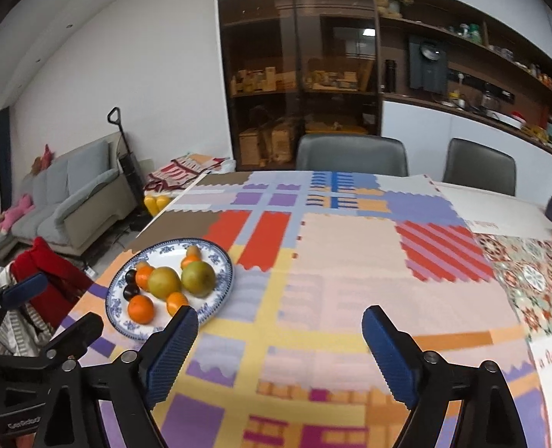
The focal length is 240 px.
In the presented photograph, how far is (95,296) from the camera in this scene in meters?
0.31

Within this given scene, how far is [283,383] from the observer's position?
204 millimetres

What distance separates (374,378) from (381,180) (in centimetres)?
55.6

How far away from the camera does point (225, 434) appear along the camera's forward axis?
0.16 m

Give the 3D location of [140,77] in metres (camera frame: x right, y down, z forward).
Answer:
(-1.091, -1.215, 1.418)

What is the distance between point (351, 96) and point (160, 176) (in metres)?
1.28

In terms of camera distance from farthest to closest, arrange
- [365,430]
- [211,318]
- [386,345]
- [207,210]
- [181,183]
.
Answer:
[181,183], [207,210], [211,318], [365,430], [386,345]

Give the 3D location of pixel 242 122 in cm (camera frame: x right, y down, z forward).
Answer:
(-20.6, -61.9, 134.6)

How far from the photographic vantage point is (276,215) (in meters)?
0.49

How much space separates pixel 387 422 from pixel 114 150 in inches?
92.93

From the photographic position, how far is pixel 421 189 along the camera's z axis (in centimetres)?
57.3

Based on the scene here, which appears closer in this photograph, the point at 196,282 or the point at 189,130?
the point at 196,282

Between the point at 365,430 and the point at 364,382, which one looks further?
the point at 364,382

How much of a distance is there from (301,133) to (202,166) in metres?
0.69

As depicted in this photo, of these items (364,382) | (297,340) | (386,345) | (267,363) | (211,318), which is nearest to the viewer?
(386,345)

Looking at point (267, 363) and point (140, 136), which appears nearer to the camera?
point (267, 363)

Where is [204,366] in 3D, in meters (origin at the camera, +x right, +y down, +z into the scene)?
(-0.082, 0.158, 0.223)

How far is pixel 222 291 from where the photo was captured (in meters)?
0.30

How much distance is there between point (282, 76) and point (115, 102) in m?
1.52

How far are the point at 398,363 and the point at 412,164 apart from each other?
49.46 inches

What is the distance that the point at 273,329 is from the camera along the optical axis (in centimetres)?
26.5

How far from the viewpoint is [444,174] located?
0.75 metres

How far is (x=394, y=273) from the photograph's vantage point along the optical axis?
32.3 centimetres
